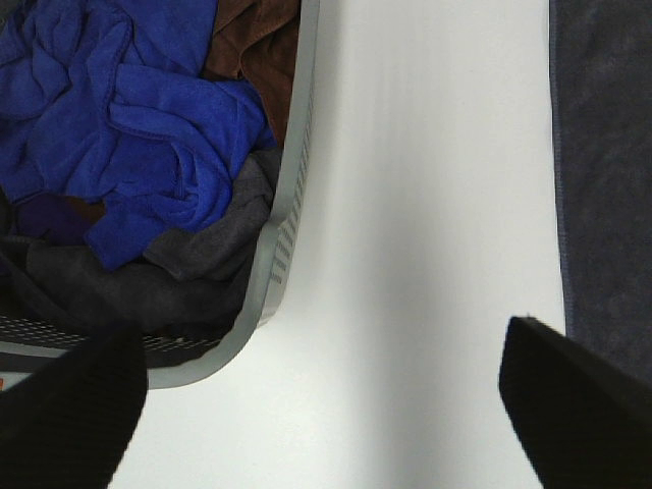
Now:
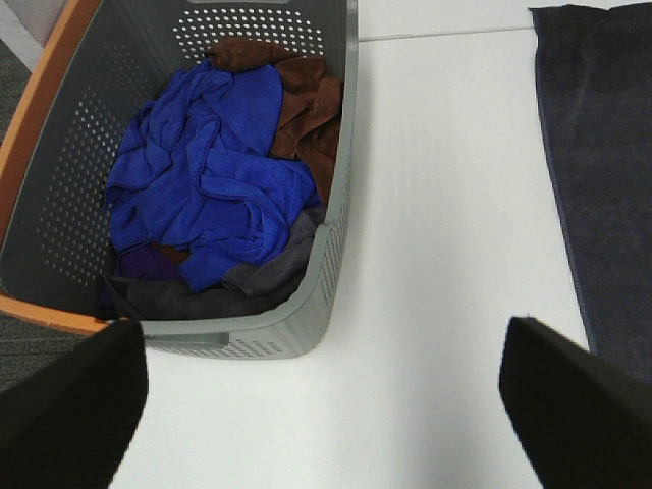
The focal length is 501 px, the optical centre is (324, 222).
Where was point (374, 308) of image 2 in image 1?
[339, 271]
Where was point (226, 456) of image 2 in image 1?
[167, 444]
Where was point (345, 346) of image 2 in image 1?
[304, 317]
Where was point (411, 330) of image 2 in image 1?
[381, 298]
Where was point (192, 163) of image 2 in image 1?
[95, 86]
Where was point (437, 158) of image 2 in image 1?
[423, 75]
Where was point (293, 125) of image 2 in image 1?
[236, 29]
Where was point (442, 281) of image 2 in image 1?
[421, 238]
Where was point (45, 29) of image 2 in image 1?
out of view
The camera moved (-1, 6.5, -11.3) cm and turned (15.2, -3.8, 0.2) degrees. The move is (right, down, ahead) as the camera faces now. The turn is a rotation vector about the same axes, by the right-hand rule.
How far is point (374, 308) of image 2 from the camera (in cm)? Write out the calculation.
Same point in image 1: (339, 271)
Lens distortion: small
Corrected for the turn = (339, 271) rotated by (-15.2, 3.8, -0.2) degrees = (375, 413)
Shift in y = 413 - 308 = 105 px
Pixels from centre = 413 - 222 = 191 px
Depth = (focal length * move down - pixels from centre * move ahead) / shift = (501 * 6.5 - 191 * (-11.3)) / 105 = (3256.5 - (-2158.3)) / 105 = 5414.8 / 105 = 51.6 cm
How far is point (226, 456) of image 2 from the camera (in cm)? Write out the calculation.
Same point in image 1: (167, 444)
Lens distortion: small
Corrected for the turn = (167, 444) rotated by (-15.2, 3.8, -0.2) degrees = (180, 623)
Shift in y = 623 - 456 = 167 px
Pixels from centre = 623 - 222 = 401 px
Depth = (focal length * move down - pixels from centre * move ahead) / shift = (501 * 6.5 - 401 * (-11.3)) / 167 = (3256.5 - (-4531.3)) / 167 = 7787.8 / 167 = 46.6 cm
